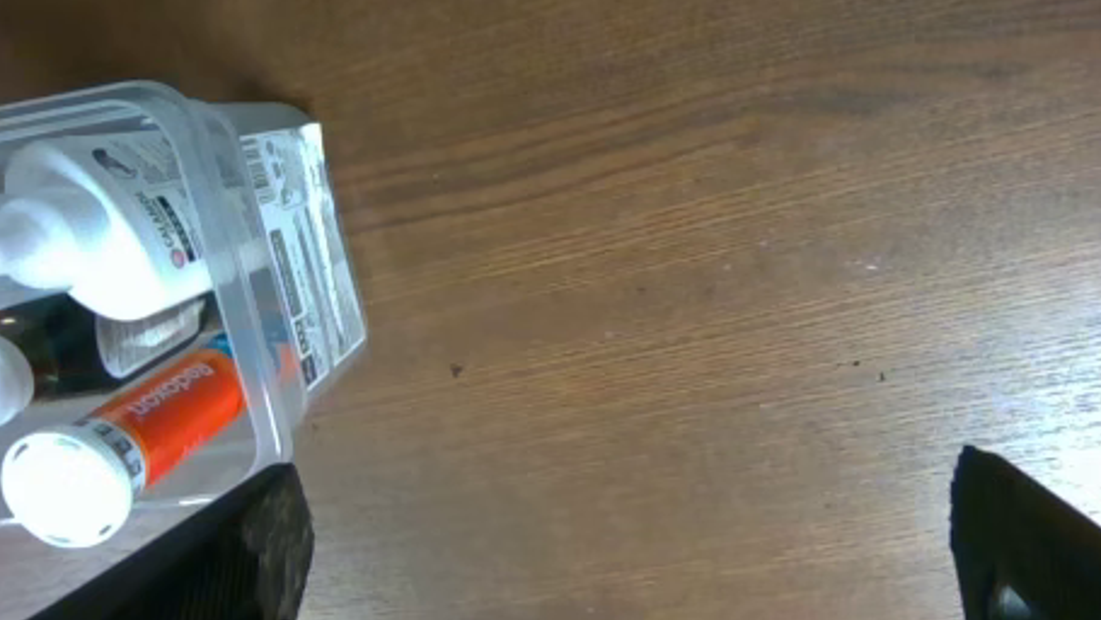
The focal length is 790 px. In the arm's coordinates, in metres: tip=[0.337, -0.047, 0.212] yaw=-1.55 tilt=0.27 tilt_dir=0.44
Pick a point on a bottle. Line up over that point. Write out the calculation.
Bottle: at (81, 233)
Spot straight below the gripper: (664, 209)
Offset right in the picture ≈ -0.163 m
Offset up in the picture ≈ 0.007 m (measured parallel to the ground, though from here the point appears below the landing spot)
Picture right, in the arm's axes = (cos(yaw), sin(yaw)) = (cos(-1.55), sin(-1.55)) = (0.021, -1.000)
Picture up, in the arm's axes = (-sin(yaw), cos(yaw)) = (1.000, 0.021)
Move = offset right × picture right + offset up × picture up = -0.163 × (0.021, -1.000) + 0.007 × (1.000, 0.021) = (0.004, 0.163) m
New position = tip + move = (0.337, -0.047) + (0.004, 0.163) = (0.341, 0.116) m
Length of the move = √(0.004² + 0.163²) = 0.163 m
Lined up to begin with (within 0.02 m)? 0.163 ≥ 0.02, so no
